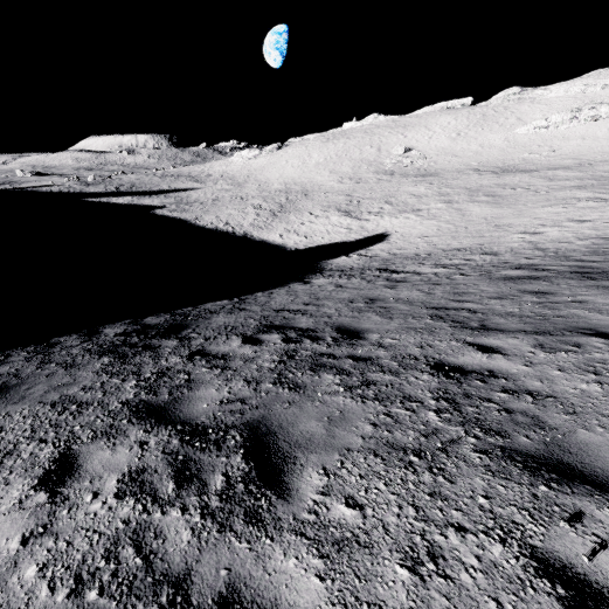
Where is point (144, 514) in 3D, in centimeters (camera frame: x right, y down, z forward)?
(-127, 167, 290)

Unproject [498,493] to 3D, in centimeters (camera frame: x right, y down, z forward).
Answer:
(149, 146, 292)

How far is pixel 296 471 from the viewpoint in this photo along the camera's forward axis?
3.28m

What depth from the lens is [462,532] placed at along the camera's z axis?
2.63 meters

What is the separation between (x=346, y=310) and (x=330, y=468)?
671 centimetres

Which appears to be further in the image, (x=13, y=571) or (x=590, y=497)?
(x=590, y=497)

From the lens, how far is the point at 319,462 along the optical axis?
3373 mm

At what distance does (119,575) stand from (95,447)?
5.52 ft

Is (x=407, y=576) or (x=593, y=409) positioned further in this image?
(x=593, y=409)

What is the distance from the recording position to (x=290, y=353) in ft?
20.9

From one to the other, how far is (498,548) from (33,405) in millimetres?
5346

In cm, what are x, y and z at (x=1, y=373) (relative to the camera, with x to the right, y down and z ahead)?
(-506, 115, 602)

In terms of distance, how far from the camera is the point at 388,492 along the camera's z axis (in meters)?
3.00

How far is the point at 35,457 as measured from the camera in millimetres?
3661

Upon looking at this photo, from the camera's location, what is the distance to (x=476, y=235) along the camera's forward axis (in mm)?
26179

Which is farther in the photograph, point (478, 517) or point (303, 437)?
point (303, 437)

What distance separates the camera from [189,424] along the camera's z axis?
13.5ft

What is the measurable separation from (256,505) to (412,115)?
90465mm

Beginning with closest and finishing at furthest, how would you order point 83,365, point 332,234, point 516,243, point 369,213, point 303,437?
point 303,437
point 83,365
point 516,243
point 332,234
point 369,213

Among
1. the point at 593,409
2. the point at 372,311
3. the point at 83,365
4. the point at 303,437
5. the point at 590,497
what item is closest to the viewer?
the point at 590,497

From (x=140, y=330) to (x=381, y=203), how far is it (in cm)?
3776

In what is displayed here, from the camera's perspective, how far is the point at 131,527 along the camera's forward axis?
2.78 m

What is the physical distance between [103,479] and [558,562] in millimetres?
3531
